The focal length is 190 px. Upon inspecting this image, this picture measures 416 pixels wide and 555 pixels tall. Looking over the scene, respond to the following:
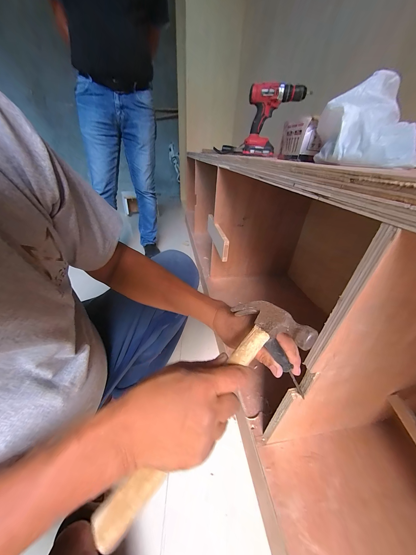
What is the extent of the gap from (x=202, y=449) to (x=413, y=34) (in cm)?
106.4

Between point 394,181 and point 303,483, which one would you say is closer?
point 394,181

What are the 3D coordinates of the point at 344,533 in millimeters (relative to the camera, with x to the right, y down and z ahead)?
(244, 458, 338)

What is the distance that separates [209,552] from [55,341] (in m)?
0.541

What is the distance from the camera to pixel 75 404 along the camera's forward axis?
25.8 centimetres

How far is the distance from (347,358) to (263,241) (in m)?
0.685

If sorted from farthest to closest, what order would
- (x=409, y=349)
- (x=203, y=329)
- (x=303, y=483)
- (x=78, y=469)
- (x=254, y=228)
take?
(x=254, y=228)
(x=203, y=329)
(x=303, y=483)
(x=409, y=349)
(x=78, y=469)

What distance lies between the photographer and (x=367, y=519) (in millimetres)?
351

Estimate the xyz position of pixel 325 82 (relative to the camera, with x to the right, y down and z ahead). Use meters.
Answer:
(0.494, -0.818, 0.833)

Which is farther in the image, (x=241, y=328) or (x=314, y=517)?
(x=314, y=517)

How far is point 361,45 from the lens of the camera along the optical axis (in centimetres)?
63.8

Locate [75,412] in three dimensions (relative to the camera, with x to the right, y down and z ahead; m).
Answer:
(-0.182, 0.186, 0.256)

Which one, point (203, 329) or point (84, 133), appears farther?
point (84, 133)

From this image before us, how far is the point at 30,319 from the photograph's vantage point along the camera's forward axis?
18.3 centimetres

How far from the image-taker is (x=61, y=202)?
22.4cm

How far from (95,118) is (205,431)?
1262mm

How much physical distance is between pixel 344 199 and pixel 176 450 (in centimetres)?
30.8

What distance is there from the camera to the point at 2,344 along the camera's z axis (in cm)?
16.3

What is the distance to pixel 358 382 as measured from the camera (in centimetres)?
33.0

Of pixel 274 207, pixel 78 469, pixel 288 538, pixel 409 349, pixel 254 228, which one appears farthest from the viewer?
pixel 254 228

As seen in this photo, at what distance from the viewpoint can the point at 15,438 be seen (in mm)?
202

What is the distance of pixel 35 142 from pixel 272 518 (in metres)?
0.699

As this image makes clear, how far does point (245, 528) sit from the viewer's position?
400mm
